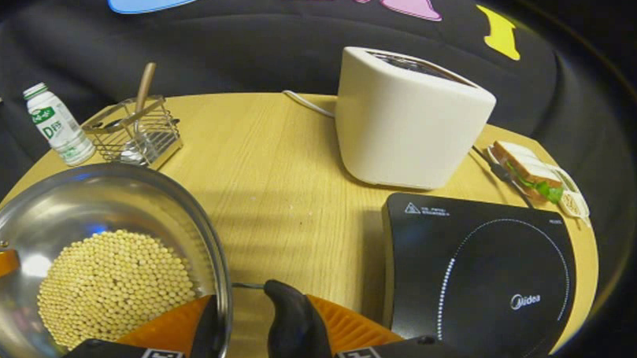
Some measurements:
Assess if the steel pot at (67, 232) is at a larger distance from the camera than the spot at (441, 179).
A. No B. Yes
A.
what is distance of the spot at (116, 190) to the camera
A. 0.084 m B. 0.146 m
B.
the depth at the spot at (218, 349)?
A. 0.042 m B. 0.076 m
B.
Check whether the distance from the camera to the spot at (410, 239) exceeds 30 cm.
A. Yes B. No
B.
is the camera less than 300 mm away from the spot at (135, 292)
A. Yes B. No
A.
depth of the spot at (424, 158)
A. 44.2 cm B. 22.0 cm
B.
